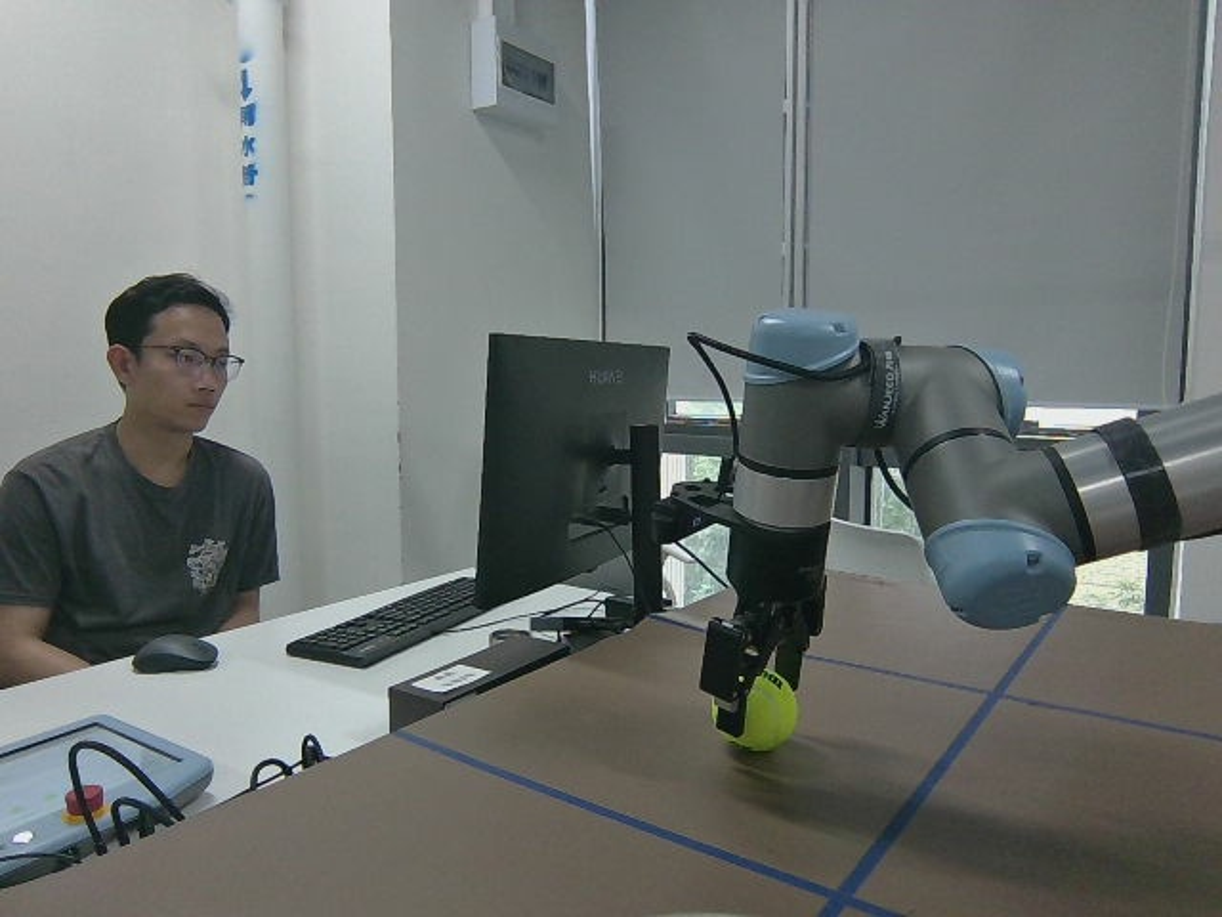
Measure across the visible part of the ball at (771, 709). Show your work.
Actual size ≈ 6.0 cm
Opposite edges: (749, 749), (786, 683)
Size in pixels = √((786 − 749)² + (749 − 683)²) = 76 px
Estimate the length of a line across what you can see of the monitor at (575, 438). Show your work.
Actual size ≈ 31.5 cm
Opposite edges: (568, 579), (581, 341)
Size in pixels = √((581 − 568)² + (579 − 341)²) = 238 px
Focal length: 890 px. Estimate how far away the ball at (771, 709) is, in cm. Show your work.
Depth = focal length × actual size ÷ size in pixels = 890 × 6.0 ÷ 76 = 70.3 cm
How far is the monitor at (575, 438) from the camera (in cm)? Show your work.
Depth = focal length × actual size ÷ size in pixels = 890 × 31.5 ÷ 238 = 117.8 cm
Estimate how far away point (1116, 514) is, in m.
0.507
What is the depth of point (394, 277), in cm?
219.3
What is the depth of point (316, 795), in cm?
64.4
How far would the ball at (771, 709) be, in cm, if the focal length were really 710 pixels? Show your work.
Depth = focal length × actual size ÷ size in pixels = 710 × 6.0 ÷ 76 = 56.1 cm
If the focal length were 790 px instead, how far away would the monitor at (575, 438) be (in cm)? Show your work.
Depth = focal length × actual size ÷ size in pixels = 790 × 31.5 ÷ 238 = 104.6 cm
